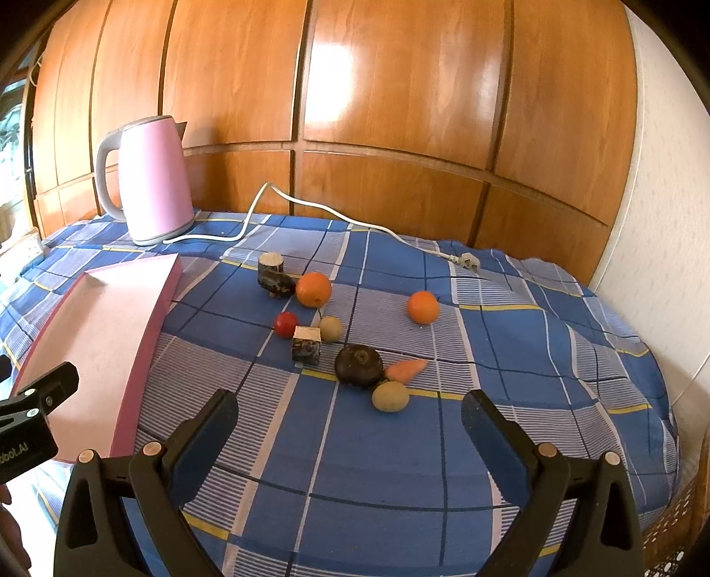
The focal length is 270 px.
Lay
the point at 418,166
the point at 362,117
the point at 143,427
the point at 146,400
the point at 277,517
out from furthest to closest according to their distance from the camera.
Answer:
1. the point at 418,166
2. the point at 362,117
3. the point at 146,400
4. the point at 143,427
5. the point at 277,517

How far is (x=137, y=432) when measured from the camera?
0.496 ft

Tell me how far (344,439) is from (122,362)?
0.225 m

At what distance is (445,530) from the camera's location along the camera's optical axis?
12.8 centimetres

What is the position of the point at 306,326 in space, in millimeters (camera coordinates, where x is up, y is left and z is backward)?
(-17, 45, -289)

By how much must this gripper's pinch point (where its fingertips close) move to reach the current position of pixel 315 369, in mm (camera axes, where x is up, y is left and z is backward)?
(-17, 31, -113)

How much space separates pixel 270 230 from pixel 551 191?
0.583 meters

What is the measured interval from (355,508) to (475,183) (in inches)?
21.59

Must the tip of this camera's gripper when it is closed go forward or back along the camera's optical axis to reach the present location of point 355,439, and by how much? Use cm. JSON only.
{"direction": "forward", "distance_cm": 5.9}

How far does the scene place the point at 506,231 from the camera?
1.632ft

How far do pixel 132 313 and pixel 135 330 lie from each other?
0.124 feet

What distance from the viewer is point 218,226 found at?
18.68 inches

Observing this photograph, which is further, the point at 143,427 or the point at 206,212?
the point at 206,212

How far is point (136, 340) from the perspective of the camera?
223mm

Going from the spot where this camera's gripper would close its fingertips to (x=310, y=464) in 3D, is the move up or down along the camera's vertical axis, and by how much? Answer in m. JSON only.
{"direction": "down", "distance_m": 0.071}

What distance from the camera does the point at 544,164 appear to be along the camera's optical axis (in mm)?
391

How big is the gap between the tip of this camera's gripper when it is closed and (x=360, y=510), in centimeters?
9.4

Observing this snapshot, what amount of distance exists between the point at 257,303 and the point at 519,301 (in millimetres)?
345

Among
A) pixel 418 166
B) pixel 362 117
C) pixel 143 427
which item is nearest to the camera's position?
pixel 143 427

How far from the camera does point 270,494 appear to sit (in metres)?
0.143

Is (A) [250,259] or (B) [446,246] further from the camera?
(B) [446,246]

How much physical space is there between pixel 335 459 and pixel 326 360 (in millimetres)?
100

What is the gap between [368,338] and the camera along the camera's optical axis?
0.932ft

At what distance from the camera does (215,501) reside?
130 mm

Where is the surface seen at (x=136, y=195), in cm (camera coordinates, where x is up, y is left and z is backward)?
(20.6, 38.1, -34.7)

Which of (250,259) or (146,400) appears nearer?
(146,400)

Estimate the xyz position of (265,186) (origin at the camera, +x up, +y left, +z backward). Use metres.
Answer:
(0.213, 0.144, -0.421)
